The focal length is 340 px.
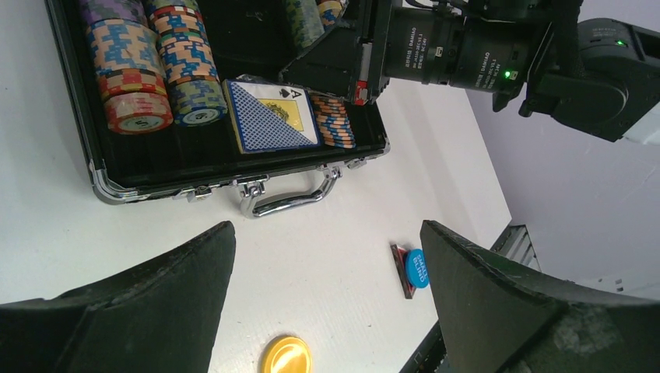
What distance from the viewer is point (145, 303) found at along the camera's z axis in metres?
0.08

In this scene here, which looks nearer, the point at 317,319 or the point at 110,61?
the point at 110,61

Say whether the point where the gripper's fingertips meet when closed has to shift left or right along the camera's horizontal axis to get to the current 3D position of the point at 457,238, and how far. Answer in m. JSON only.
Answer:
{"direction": "right", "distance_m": 0.045}

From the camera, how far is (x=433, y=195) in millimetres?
526

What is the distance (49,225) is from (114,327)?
18.8cm

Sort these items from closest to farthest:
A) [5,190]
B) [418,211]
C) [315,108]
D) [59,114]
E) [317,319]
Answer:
[5,190], [59,114], [317,319], [315,108], [418,211]

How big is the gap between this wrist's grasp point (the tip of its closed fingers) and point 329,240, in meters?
0.21

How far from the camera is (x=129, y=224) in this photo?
23.1 centimetres

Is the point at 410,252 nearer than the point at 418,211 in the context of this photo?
Yes

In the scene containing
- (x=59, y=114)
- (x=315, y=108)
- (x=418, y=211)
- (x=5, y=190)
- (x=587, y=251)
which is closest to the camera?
(x=5, y=190)

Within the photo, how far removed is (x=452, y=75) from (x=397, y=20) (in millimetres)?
61

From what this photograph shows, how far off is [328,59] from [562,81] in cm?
17.9

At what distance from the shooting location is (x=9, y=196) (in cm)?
19.3

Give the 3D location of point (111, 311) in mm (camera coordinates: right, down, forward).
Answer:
(-43, 24, 64)

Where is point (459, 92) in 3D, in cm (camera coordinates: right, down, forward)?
(26.9, -20.0, 70.0)

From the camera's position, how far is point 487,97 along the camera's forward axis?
0.74 metres

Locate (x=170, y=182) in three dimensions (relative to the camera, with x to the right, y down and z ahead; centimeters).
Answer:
(-10.6, -0.4, 22.0)

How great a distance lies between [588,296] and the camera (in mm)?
64

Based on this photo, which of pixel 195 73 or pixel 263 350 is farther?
pixel 263 350

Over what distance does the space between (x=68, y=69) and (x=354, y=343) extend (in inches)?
13.02

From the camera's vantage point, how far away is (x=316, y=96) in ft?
1.14

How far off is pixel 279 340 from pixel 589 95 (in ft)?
0.97

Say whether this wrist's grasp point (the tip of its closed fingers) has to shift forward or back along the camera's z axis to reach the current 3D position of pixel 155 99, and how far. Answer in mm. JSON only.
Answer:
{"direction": "forward", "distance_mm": 67}

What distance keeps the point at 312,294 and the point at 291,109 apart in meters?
0.18

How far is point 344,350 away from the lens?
1.098 ft

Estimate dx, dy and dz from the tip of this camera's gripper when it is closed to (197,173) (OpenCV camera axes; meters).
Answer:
(-0.092, -0.028, 0.082)

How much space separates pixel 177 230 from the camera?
0.25 m
